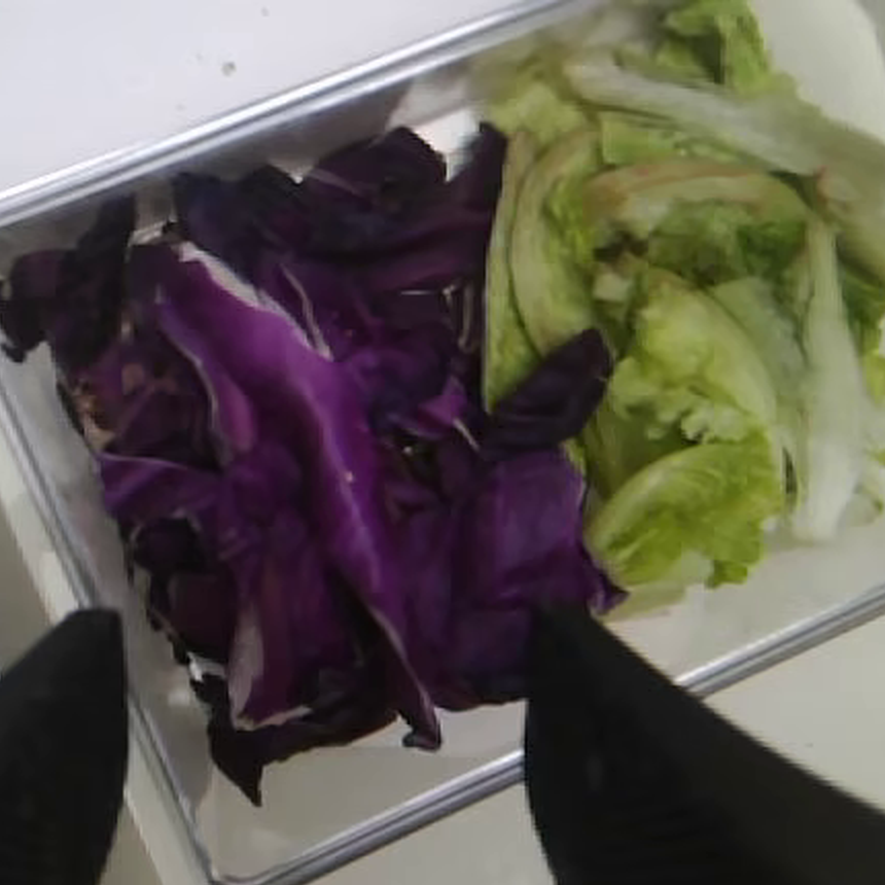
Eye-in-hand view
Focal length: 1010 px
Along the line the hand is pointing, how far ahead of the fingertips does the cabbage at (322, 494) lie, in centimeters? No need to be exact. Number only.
8

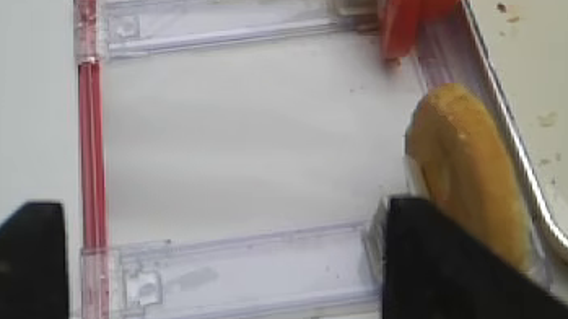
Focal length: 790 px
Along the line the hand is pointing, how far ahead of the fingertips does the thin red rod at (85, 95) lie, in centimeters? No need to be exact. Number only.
25

